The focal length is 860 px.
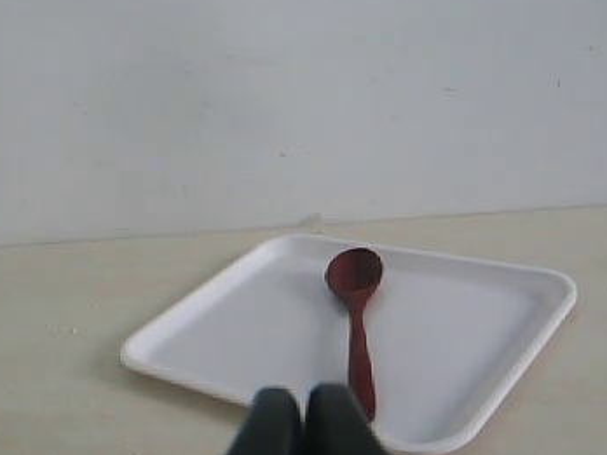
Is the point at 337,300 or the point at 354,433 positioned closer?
the point at 354,433

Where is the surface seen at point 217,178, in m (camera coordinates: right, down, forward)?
(-0.073, -0.041, 0.727)

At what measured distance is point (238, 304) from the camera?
62.3cm

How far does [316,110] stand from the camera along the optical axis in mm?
676

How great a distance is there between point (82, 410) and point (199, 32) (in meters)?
0.298

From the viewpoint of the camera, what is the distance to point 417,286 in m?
0.597

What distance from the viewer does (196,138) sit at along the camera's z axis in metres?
0.712

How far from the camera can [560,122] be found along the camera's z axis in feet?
2.092

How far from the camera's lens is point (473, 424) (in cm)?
44.2

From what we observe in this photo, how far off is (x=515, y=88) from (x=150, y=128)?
0.972 feet

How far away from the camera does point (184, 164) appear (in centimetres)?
72.7

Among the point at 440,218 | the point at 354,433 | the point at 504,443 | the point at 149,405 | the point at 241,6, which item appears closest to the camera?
the point at 354,433

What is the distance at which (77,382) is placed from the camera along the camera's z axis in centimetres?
57.4

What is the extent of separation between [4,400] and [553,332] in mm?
355

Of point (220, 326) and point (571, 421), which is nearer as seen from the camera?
point (571, 421)

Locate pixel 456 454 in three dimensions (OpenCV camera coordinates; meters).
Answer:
(0.078, 0.116, 0.441)

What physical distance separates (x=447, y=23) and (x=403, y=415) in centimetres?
29.5

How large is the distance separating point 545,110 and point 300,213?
0.215 m

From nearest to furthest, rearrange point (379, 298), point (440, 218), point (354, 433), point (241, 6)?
1. point (354, 433)
2. point (379, 298)
3. point (241, 6)
4. point (440, 218)

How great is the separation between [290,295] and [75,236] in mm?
264

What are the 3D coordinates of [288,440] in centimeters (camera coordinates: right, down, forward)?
(-0.2, 2.4, 9.8)

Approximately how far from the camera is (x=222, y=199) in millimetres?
736
